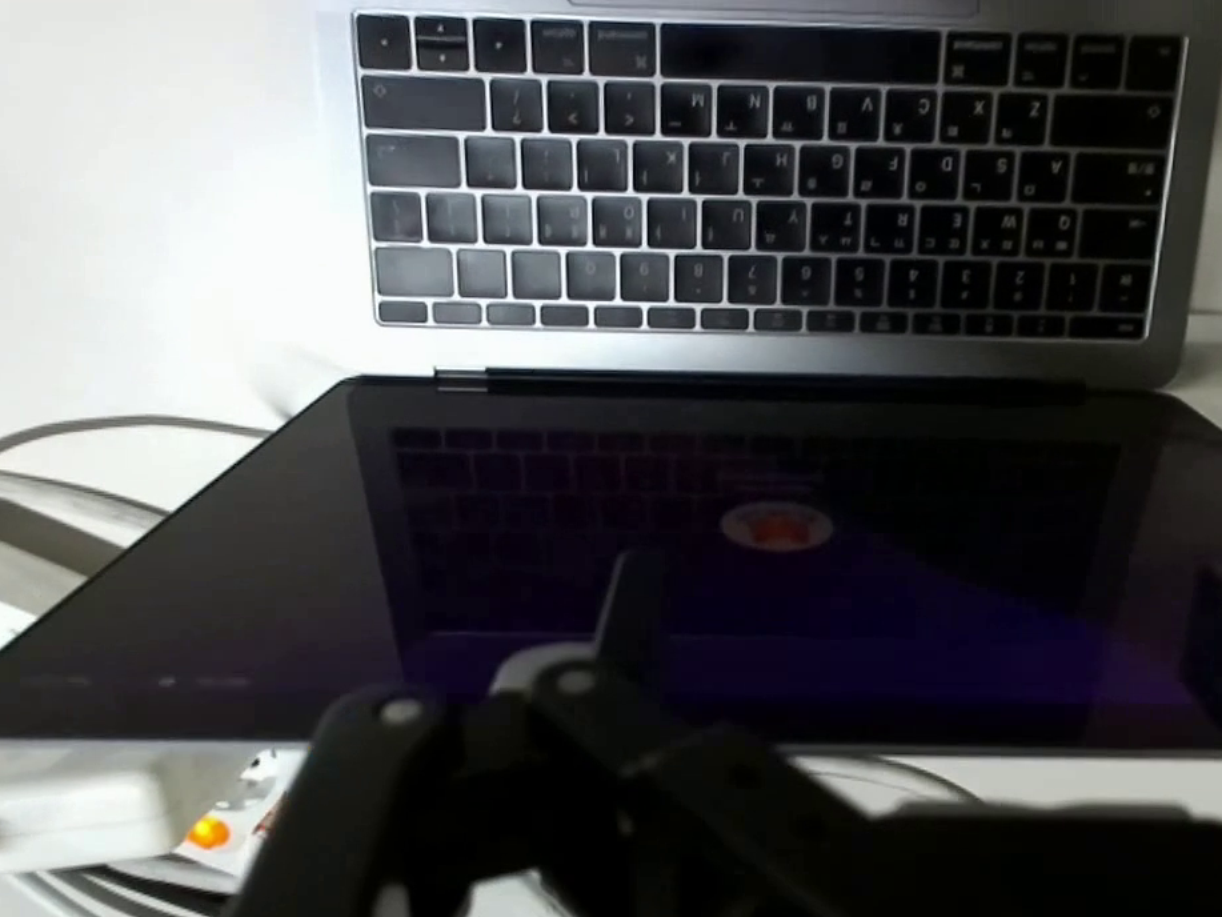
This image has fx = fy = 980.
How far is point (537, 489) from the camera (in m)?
0.264
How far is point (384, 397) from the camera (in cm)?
33.4
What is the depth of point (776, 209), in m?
0.342
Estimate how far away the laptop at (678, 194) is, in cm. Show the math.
Real span ≈ 30.1 cm
Edges: (339, 194), (1202, 194)
Apparent span = 1202 - 339 = 863 px
Depth = focal length · real span / apparent span = 980 · 30.1 / 863 = 34.2 cm
